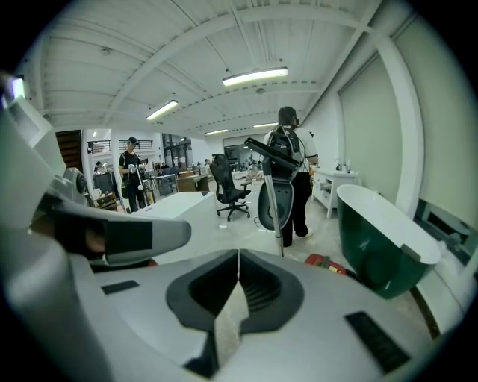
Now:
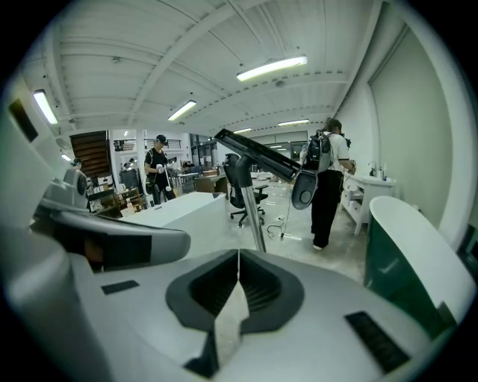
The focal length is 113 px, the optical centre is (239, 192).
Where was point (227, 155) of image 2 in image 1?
[214, 155]
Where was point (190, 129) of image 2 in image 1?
[166, 129]
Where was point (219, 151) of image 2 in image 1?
[194, 151]
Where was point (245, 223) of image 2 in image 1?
[232, 217]
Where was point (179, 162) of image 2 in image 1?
[151, 164]
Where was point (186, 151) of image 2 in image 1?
[158, 152]
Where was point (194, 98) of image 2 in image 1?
[176, 98]
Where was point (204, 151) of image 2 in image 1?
[177, 152]
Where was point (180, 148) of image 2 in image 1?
[152, 149]
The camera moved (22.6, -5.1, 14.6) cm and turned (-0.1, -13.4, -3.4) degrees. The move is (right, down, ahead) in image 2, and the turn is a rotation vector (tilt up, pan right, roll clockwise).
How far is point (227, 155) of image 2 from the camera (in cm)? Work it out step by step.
In image 1: (214, 155)
Lens distortion: small
Without the rotation = (214, 155) rotated by (0.1, 13.4, 3.4) degrees = (243, 155)
Disparity in x = 243 - 227 = 16 px
Pixels from centre = 243 - 239 = 4 px
Depth = (focal length × move right - pixels from centre × move ahead) / disparity = (113 × 22.6 - 4 × 14.6) / 16 = (2553.8 - 58.4) / 16 = 2495.4 / 16 = 156.0 cm
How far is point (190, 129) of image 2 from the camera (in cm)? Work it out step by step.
In image 1: (166, 129)
Lens distortion: too large to triangulate
Estimated depth ≈ 433.4 cm
